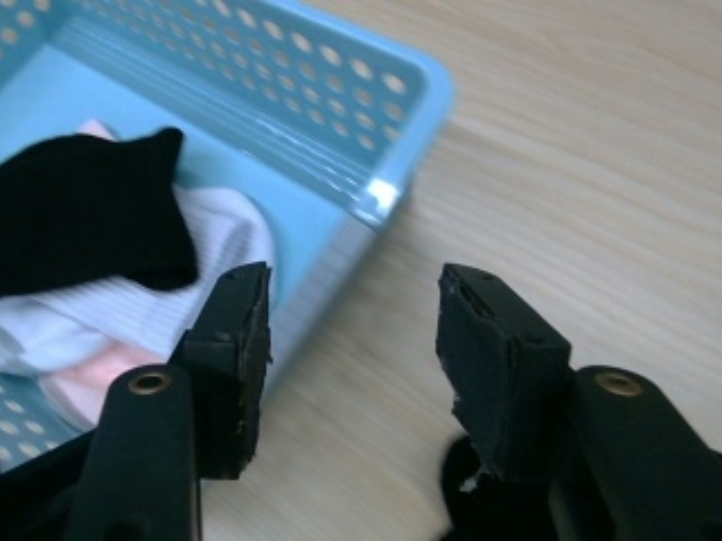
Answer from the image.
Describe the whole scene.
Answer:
A light blue plastic basket with round holes in its sides sits on a pale wood-grain surface, holding black, white and pink fabric items that look like socks. Two black gripper fingers reach in from the bottom of the view, and another dark item lies partly hidden near the right finger.
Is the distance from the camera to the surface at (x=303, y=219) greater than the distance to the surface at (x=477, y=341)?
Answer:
yes
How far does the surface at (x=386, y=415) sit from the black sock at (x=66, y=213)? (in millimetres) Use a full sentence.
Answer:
The Euclidean distance from the black sock at (x=66, y=213) to the surface at (x=386, y=415) measures 172 millimetres.
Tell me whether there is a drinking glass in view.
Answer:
No, there is no drinking glass in view.
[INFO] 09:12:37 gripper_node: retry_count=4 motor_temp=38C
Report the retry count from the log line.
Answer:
4 retries
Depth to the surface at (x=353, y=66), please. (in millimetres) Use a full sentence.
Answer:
The picture puts the surface at (x=353, y=66) at a depth of 194 millimetres.
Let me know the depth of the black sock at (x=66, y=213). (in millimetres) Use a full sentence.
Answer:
The black sock at (x=66, y=213) lies at roughly 213 millimetres from the camera.
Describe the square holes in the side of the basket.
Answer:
The holes in the side of the basket are round or oval, not square.
